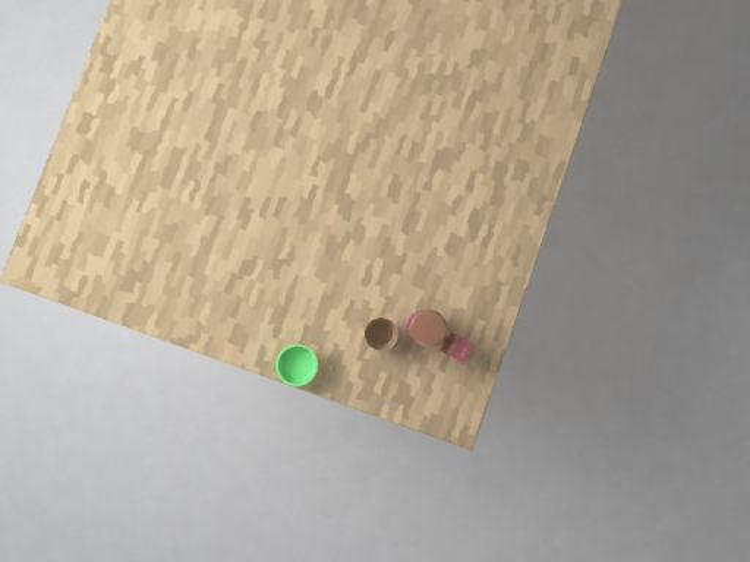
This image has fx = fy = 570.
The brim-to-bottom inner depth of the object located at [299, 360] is 0.027 m.
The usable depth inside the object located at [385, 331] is 0.055 m.
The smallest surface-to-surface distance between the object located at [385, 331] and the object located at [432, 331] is 0.020 m.
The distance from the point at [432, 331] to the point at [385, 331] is 0.144 m.
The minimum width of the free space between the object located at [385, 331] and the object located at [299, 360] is 0.102 m.
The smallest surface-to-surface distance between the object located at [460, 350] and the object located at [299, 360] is 0.240 m.
